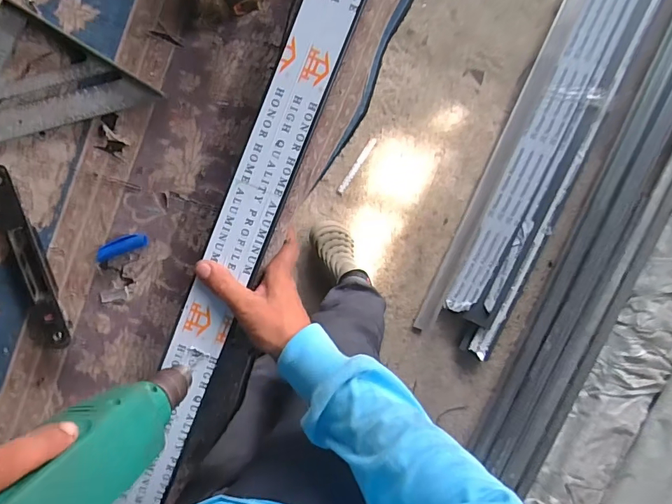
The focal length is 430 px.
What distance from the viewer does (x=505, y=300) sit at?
4.119ft

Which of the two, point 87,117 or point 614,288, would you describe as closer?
point 87,117

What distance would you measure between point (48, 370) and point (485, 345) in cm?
112.2

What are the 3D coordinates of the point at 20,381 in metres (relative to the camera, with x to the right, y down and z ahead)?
(-0.342, 0.141, 0.441)

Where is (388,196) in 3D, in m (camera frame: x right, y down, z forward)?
(0.143, -0.155, 1.224)

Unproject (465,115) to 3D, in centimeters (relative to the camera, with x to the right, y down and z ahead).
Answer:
(35.1, -37.7, 123.1)

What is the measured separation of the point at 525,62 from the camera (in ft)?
4.11

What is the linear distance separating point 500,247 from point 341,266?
45.0 centimetres

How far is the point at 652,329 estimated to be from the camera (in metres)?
1.33

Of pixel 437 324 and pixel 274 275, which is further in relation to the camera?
pixel 437 324

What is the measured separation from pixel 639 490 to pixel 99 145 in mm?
1686

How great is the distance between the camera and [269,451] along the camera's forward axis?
20.16 inches

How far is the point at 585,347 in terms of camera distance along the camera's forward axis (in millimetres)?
1322

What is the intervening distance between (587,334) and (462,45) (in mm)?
894

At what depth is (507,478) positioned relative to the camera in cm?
132.6

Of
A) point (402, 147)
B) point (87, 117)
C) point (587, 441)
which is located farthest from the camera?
point (587, 441)

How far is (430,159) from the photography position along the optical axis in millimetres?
1229

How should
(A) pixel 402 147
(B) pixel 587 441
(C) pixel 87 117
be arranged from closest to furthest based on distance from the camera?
(C) pixel 87 117 → (A) pixel 402 147 → (B) pixel 587 441

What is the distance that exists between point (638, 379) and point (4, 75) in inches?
63.33

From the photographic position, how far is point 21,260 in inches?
16.36

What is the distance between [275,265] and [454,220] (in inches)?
35.86

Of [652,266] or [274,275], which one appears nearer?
[274,275]

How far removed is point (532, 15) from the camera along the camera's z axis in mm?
1247
